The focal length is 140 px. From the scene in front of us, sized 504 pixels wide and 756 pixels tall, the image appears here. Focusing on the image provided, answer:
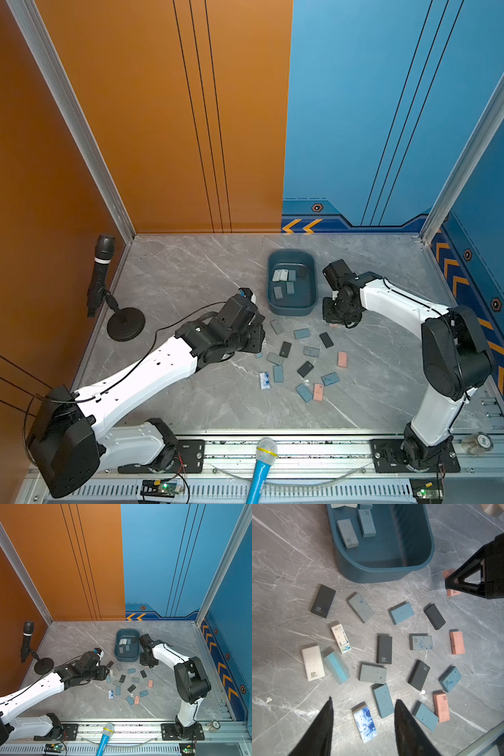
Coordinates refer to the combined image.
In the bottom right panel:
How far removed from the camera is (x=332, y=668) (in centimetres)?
20.4

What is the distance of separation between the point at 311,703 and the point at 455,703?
27.0 centimetres

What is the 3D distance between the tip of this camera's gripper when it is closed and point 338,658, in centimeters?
12.5

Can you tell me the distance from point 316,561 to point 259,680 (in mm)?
187

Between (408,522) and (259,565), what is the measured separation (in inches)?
10.48

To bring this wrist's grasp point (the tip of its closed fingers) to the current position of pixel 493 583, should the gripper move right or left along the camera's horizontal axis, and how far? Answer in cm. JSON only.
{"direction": "right", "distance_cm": 14.5}

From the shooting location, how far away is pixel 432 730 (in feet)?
0.85

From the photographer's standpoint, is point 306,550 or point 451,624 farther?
point 451,624

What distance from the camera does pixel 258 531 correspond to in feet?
0.65

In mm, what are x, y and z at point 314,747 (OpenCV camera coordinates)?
(-28, 47, 59)

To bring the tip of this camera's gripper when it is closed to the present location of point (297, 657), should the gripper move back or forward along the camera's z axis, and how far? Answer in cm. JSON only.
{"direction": "forward", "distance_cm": 10.3}

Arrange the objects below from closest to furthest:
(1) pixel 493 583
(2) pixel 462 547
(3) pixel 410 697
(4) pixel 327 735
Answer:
(4) pixel 327 735, (1) pixel 493 583, (3) pixel 410 697, (2) pixel 462 547

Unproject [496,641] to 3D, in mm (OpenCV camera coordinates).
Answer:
(282, 25, 368)

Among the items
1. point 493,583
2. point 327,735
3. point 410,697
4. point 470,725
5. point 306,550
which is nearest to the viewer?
point 327,735

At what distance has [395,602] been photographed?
0.27 m

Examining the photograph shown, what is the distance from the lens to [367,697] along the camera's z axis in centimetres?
23.1

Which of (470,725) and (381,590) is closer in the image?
(381,590)

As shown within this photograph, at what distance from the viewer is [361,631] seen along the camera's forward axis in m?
0.24

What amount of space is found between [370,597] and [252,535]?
0.20 m

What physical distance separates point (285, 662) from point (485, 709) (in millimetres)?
399

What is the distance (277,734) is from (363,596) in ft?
0.75

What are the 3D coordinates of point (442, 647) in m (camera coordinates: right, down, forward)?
(0.131, 0.034, 0.304)

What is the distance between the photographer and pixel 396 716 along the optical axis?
9.0 cm

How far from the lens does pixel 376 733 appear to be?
22.1 centimetres

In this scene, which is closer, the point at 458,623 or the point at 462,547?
the point at 458,623

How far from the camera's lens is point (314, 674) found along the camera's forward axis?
0.20 metres

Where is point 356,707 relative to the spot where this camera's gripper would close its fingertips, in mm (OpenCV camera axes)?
(-27, 66, 127)
